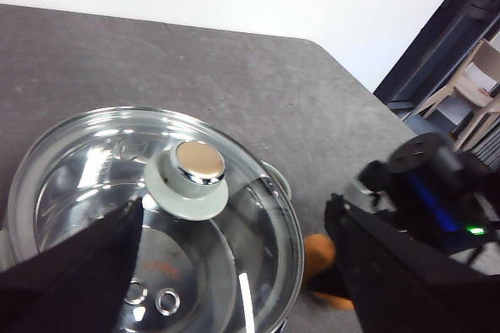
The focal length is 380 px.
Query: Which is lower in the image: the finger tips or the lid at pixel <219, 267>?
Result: The lid at pixel <219, 267>
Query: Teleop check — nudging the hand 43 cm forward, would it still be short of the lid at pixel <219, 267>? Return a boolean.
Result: False
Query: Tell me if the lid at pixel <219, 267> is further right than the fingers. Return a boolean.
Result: False
